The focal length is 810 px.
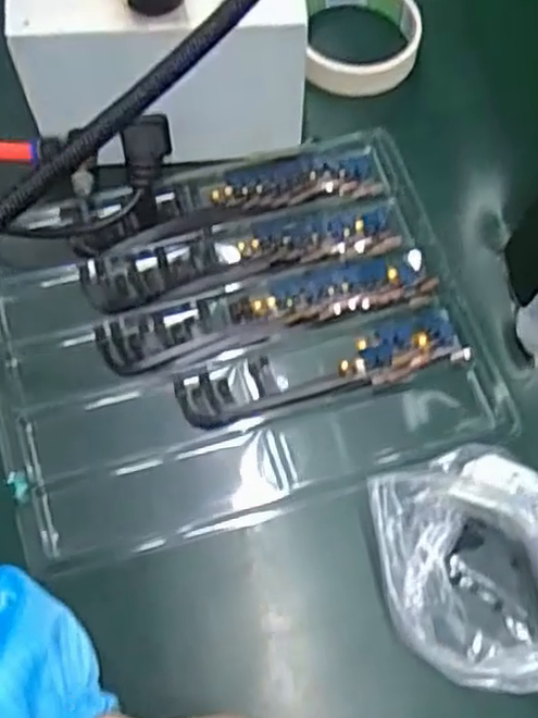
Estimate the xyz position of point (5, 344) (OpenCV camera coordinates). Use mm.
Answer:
(-149, -8, 465)

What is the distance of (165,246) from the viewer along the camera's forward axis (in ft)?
1.608

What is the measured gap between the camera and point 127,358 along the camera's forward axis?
0.461 meters

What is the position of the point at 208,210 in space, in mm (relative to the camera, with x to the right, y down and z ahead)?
(-37, -90, 501)

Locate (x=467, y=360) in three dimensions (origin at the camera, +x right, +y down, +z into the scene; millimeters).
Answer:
(114, 1, 462)

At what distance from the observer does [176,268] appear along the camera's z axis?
486mm

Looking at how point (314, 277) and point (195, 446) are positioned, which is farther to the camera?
point (314, 277)

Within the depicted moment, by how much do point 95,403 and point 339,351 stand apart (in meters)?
0.141

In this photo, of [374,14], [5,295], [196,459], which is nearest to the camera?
[196,459]

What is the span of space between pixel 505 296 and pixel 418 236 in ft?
0.208

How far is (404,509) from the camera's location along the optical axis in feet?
1.307

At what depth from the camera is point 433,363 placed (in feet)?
1.515

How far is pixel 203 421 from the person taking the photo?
0.443 m

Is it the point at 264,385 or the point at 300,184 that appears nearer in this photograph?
the point at 264,385

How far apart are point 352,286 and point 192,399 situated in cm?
11.9

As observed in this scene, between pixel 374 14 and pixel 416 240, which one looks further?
pixel 374 14

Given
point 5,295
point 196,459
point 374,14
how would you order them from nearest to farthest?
1. point 196,459
2. point 5,295
3. point 374,14

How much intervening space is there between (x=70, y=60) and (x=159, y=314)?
142mm

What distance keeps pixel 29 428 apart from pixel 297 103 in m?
0.243

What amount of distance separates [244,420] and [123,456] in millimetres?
68

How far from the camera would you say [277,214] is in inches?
19.80

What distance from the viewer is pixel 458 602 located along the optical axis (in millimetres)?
395

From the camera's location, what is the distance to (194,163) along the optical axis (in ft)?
1.700
